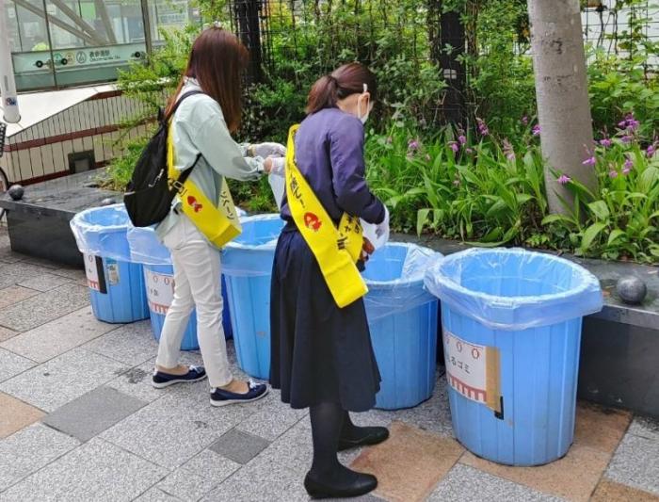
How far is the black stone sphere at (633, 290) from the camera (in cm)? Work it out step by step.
Opposite edges: (615, 290), (647, 290)
True size: about 14.6 cm
Size in the image = 647 - 615 = 32 px
Focal length: about 750 px
Distance = focal length * true size / size in the image = 750 * 14.6 / 32 = 342.2 cm
